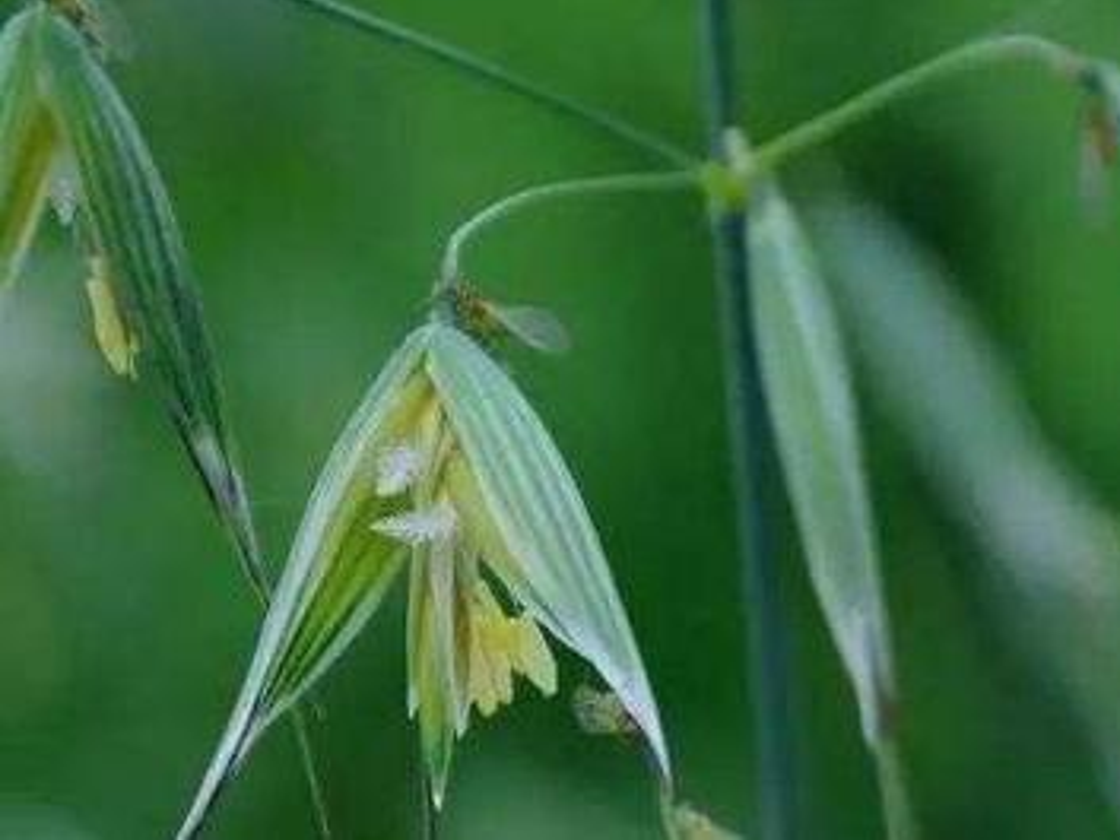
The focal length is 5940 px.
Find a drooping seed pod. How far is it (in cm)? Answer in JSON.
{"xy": [820, 445], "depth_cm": 22.9}
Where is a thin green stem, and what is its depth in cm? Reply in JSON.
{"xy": [912, 90], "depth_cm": 24.1}
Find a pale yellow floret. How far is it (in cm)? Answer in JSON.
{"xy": [502, 654], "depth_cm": 24.3}
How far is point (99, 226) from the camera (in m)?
0.249
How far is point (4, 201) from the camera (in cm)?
25.3
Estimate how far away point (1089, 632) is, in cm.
21.6
